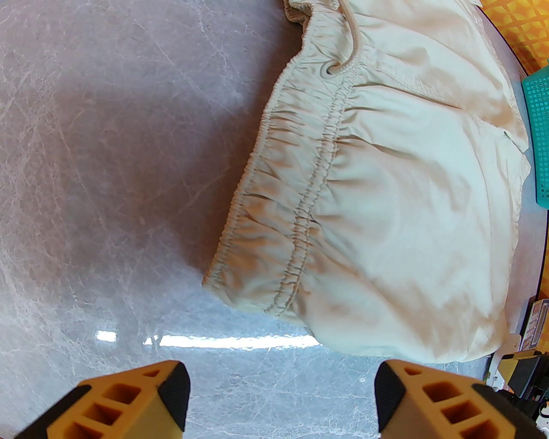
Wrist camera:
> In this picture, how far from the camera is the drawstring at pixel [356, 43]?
about 15.8 centimeters
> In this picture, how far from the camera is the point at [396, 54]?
about 18.8 centimeters
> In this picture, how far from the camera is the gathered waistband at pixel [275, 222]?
about 14.8 centimeters
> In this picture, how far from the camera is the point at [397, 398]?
about 6.8 centimeters
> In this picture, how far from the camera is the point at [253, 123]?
about 15.5 centimeters
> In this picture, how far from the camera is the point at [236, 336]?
about 16.3 centimeters
